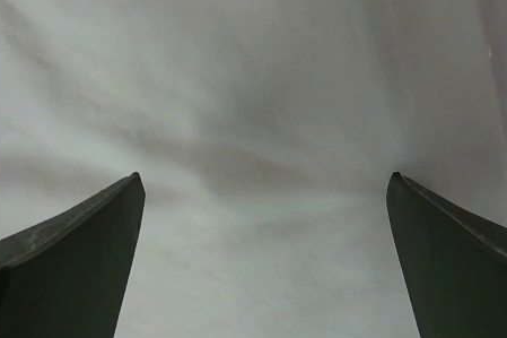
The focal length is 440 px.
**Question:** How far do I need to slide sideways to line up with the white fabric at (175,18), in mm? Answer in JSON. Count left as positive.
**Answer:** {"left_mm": 33}

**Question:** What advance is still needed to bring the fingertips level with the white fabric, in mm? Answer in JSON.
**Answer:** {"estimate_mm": 56}

